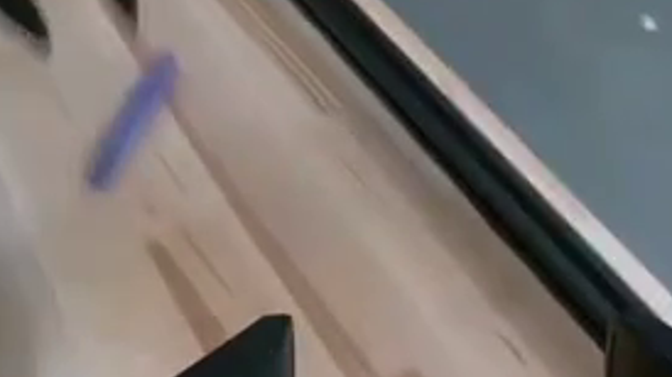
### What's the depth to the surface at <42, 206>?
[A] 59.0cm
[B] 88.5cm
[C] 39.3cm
C

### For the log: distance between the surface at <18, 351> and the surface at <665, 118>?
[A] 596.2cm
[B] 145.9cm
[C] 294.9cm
B

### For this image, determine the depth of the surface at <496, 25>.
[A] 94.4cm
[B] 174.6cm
B

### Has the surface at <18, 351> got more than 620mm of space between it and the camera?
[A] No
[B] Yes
A

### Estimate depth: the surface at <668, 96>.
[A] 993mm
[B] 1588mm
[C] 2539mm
B

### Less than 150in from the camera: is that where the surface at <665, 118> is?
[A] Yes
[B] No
A

